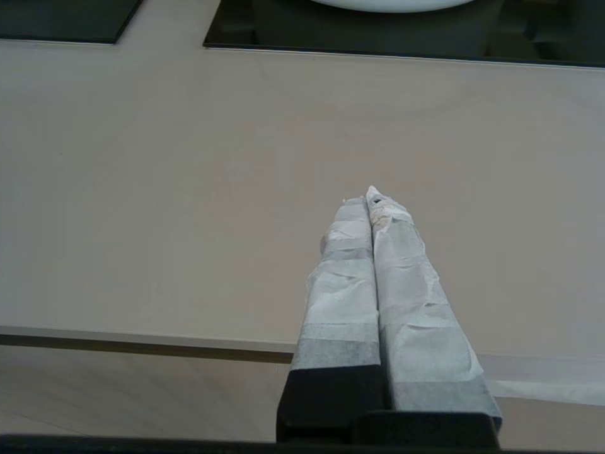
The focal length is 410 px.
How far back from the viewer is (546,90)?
0.32 metres

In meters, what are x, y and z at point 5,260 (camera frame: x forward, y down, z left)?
(0.269, 0.021, 0.186)

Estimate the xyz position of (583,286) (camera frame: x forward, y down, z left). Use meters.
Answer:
(0.228, 0.036, -0.169)

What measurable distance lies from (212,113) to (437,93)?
181 mm

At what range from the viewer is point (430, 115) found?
0.31 metres

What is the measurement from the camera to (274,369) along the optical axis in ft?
0.74

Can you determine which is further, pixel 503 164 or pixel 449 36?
pixel 449 36

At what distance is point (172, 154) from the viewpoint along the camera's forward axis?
0.31 metres

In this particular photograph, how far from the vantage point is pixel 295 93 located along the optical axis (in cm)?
33.2

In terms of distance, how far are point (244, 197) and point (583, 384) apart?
0.23 m

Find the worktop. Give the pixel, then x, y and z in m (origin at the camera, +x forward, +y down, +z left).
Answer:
(121, 190), at (0.292, -0.026, 0.125)

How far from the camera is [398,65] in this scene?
13.50 inches

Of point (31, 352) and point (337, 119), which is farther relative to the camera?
point (337, 119)

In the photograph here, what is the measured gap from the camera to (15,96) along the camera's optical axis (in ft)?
1.15

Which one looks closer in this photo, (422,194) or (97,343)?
(97,343)

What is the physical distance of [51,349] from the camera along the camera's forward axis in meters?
0.24

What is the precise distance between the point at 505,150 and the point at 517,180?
2.8 centimetres

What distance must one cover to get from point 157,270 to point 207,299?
1.55 inches
